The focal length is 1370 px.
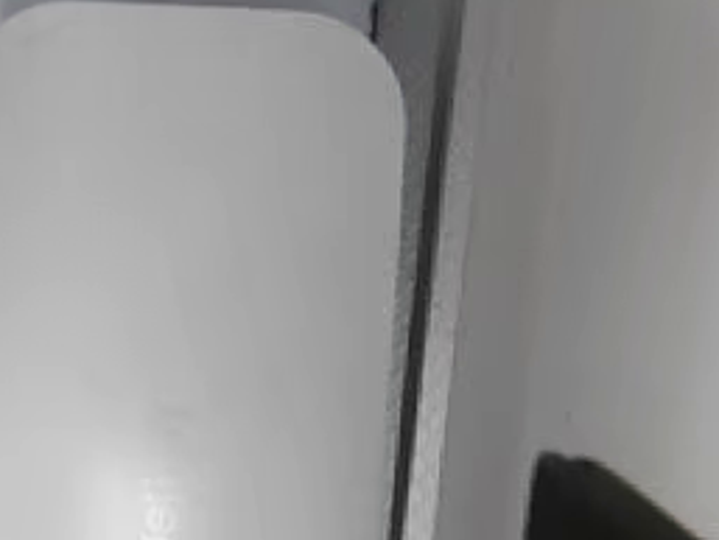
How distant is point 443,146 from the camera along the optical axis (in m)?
0.227

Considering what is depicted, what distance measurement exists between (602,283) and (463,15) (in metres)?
0.050

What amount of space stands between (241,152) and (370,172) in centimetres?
2.0

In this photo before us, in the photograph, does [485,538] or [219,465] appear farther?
[485,538]

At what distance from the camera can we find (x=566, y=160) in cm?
23.2

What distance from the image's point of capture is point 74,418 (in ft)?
0.667

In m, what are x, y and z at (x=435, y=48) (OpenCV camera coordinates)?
(0.012, -0.035, 0.221)

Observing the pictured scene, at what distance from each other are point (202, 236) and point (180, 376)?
2.1 cm

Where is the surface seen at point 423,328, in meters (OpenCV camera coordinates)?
(0.011, 0.010, 0.233)

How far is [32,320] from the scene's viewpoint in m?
0.202

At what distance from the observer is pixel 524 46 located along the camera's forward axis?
0.228m

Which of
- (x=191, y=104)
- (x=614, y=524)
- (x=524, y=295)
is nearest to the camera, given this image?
(x=614, y=524)

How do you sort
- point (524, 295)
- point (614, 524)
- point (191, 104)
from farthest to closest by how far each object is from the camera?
point (524, 295) > point (191, 104) > point (614, 524)

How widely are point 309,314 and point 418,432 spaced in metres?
0.038

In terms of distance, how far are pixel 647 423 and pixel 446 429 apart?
0.033 meters

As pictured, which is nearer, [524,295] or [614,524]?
[614,524]

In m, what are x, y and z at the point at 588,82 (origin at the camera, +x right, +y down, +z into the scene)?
(0.037, -0.030, 0.230)

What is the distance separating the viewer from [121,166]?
201 millimetres

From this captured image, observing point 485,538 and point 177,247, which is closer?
point 177,247

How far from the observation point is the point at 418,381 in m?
0.234

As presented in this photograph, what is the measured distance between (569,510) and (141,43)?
0.372 feet

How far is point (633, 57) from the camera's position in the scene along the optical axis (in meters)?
0.230

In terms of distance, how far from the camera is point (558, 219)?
233mm
